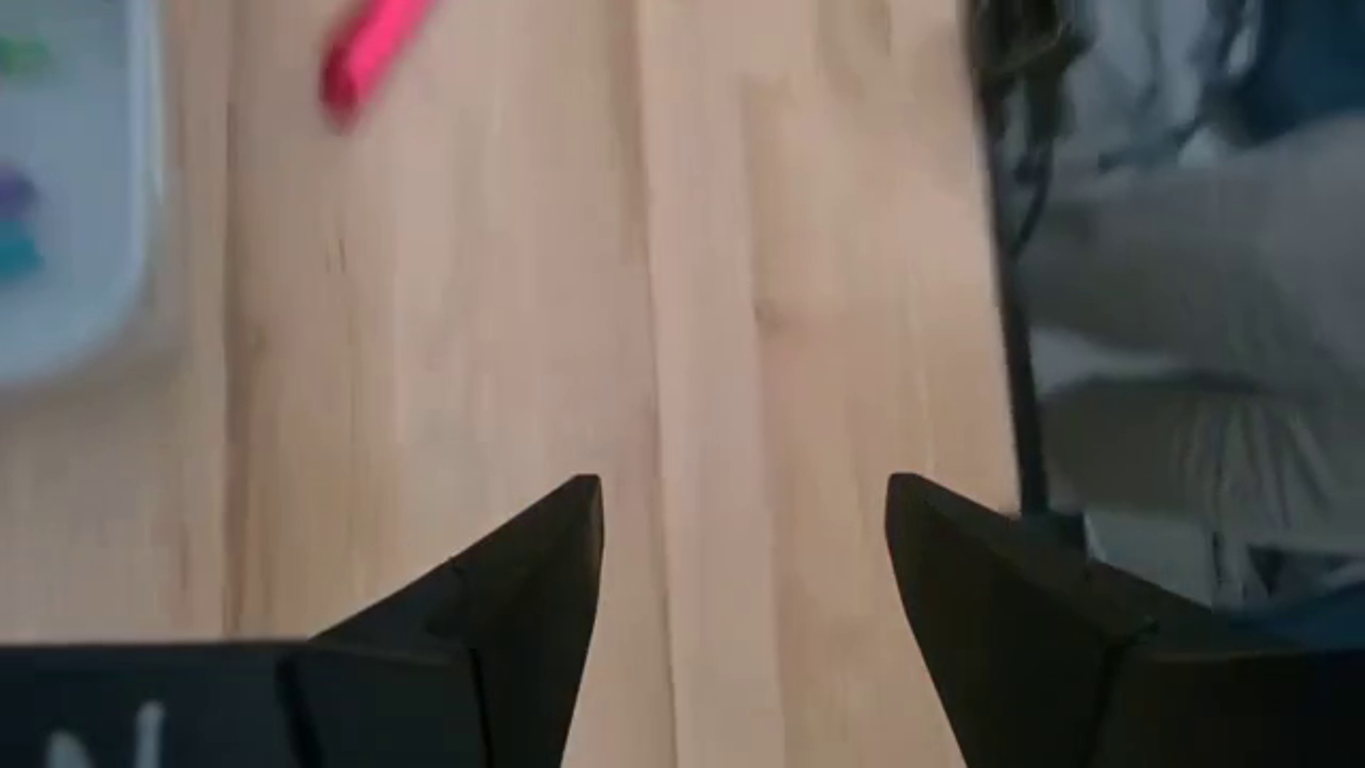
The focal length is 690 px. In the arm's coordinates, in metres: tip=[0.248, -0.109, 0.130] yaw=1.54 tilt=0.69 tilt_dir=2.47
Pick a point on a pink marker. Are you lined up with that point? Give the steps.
Pink marker: at (348, 62)
Going straight down, the gripper lands at: (535, 518)
Error right in the picture: about -0.069 m
Error up in the picture: about 0.142 m
Picture right, in the arm's axes = (cos(yaw), sin(yaw)) = (cos(1.54), sin(1.54)) = (0.031, 1.000)
Picture up, in the arm's axes = (-sin(yaw), cos(yaw)) = (-1.000, 0.031)
Move = error right * picture right + error up * picture up = -0.069 * (0.031, 1.000) + 0.142 * (-1.000, 0.031) = (-0.144, -0.065) m
Goal = tip + move = (0.248, -0.109) + (-0.144, -0.065) = (0.104, -0.174) m
Distance to move = sqrt((-0.144)^2 + (-0.065)^2) = 0.158 m
Lined up (within 0.02 m)? 0.158 >= 0.02, so no
